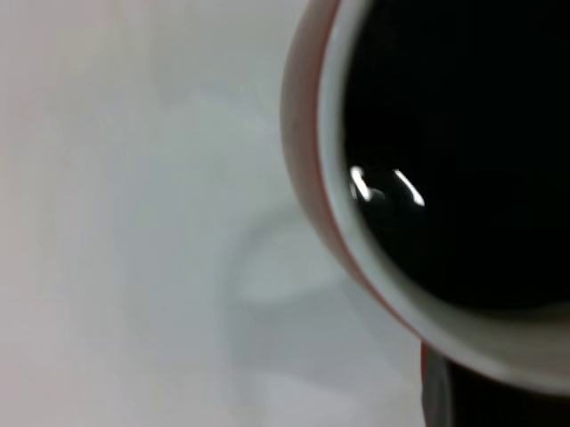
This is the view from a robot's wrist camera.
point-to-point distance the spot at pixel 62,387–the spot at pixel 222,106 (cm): 11.8
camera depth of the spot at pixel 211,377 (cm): 19.8
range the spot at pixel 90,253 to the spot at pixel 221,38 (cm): 8.6
